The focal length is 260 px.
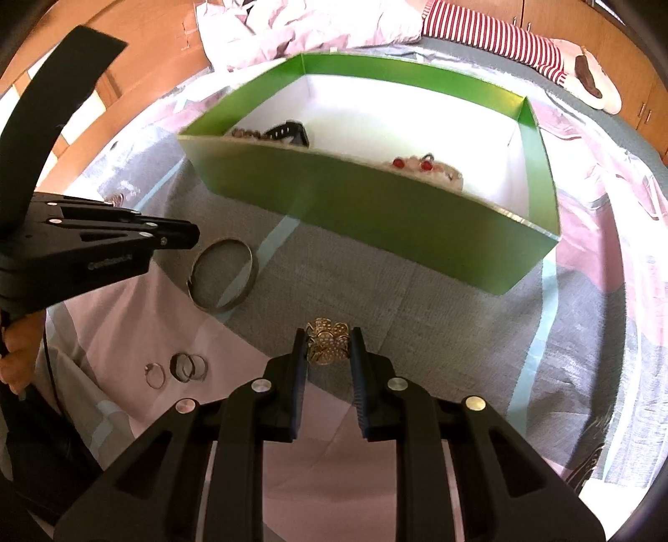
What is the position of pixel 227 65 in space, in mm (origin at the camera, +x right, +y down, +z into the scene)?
(-209, -422, 366)

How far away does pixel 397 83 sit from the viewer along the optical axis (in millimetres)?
226

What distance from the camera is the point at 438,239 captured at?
0.446 feet

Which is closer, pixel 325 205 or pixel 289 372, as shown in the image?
pixel 289 372

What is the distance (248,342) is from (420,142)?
0.784 feet

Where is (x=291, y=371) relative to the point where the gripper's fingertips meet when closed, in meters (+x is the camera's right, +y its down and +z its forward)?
(-0.015, 0.000, -0.041)

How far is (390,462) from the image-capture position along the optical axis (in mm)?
112

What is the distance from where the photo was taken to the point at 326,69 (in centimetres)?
24.5

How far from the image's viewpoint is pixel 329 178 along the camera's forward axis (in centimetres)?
13.7

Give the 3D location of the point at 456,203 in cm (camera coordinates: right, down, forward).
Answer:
(5.9, -3.2, 10.8)

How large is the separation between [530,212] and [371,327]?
0.133 m

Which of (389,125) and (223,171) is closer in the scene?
(223,171)

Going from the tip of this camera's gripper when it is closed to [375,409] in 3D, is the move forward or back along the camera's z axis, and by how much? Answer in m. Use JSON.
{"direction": "back", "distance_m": 0.058}

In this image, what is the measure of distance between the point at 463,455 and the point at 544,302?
0.482 feet

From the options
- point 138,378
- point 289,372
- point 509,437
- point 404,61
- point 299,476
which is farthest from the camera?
point 404,61

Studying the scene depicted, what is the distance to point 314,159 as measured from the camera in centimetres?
12.8

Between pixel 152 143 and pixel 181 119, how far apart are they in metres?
0.063

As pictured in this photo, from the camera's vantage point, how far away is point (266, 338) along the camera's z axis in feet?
0.508

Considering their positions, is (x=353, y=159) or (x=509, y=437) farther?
(x=353, y=159)

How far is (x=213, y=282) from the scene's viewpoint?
0.178 m

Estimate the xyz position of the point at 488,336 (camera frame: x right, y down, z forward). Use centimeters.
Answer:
(10.0, 4.1, 13.7)

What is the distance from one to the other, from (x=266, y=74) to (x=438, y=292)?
0.274 meters

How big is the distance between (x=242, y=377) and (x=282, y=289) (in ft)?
0.209

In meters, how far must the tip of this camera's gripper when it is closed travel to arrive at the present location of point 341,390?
0.032

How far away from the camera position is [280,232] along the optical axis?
192 millimetres

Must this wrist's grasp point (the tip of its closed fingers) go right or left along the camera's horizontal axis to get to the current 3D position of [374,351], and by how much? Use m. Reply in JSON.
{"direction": "right", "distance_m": 0.025}

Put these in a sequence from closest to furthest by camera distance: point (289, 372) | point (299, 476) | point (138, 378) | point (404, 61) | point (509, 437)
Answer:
point (509, 437), point (289, 372), point (299, 476), point (138, 378), point (404, 61)
